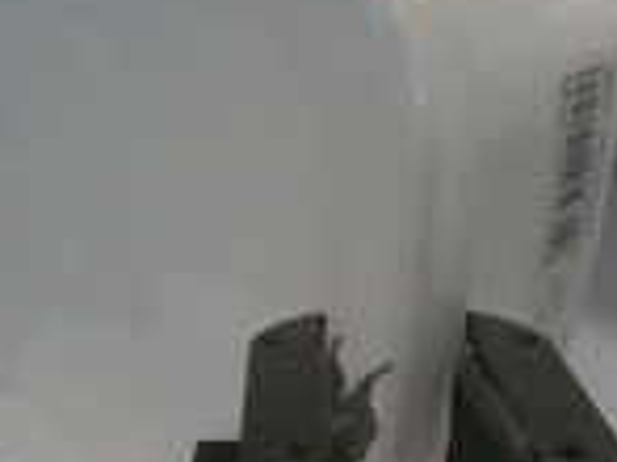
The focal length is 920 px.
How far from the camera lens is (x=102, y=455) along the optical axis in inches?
6.97

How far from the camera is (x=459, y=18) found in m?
0.097

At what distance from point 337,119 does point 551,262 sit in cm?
5.2

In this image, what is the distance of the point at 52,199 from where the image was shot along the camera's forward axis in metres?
0.161

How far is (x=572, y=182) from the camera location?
132 millimetres

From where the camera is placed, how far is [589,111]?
130 mm

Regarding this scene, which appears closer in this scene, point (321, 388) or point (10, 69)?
point (321, 388)

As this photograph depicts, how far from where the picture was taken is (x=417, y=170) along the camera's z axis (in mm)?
94

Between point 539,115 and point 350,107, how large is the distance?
30 mm

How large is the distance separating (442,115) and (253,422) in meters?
0.036

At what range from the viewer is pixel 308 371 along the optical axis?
9.0 cm

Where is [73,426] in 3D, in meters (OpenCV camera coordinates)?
(-0.047, 0.039, 0.181)

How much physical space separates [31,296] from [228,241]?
6.4cm

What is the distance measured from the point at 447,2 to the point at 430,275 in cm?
2.8

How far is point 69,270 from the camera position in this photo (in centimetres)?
16.5

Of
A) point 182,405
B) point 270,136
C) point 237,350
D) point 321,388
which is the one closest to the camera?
point 321,388

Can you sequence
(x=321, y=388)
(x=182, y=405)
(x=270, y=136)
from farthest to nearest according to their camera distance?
(x=182, y=405) → (x=270, y=136) → (x=321, y=388)

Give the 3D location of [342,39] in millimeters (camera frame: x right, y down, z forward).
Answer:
(3, -19, 96)

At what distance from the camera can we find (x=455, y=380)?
9.6 centimetres

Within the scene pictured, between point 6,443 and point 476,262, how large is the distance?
5.01 inches

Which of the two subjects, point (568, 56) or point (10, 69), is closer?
point (568, 56)

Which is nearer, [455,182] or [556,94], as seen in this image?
[455,182]

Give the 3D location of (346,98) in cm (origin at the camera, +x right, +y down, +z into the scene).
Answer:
(0.4, -1.4, 9.8)
